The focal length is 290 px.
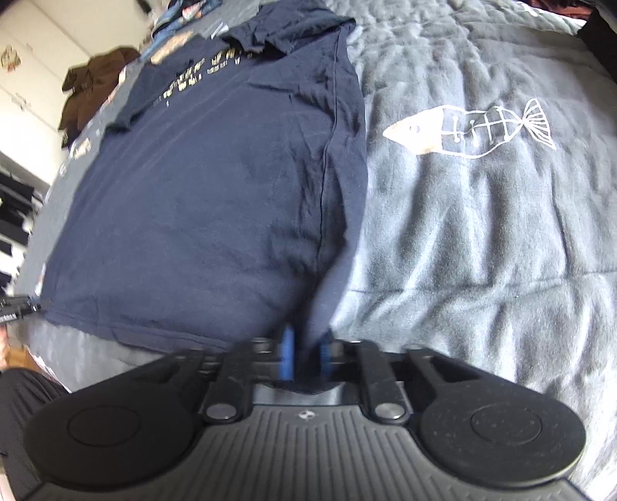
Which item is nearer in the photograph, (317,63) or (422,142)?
(422,142)

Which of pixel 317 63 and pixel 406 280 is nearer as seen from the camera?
pixel 406 280

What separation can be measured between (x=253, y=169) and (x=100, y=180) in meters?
0.345

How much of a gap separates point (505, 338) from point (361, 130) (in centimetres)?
17.6

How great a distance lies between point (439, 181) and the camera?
6.54 inches

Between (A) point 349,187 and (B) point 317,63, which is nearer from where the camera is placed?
(A) point 349,187

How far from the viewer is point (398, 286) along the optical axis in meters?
0.155

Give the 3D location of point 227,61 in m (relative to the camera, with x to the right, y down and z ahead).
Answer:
(-0.124, -0.315, 0.365)

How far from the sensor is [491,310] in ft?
0.411

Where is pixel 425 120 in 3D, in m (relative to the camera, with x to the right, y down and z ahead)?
(0.092, -0.106, 0.187)

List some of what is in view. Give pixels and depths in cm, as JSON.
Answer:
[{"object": "bed cover", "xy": [482, 231], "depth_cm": 14.4}, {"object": "brown garment", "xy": [92, 84], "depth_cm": 85.6}, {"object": "fish skeleton", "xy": [470, 127], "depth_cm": 17.1}]

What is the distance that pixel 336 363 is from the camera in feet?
0.328

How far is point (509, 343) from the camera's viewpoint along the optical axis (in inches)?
4.47

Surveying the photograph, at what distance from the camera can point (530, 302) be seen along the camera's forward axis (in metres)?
0.116

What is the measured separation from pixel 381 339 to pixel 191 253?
0.535ft

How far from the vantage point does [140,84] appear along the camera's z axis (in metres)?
0.457

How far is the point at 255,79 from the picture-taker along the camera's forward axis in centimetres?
29.2

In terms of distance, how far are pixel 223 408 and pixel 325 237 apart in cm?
13.4
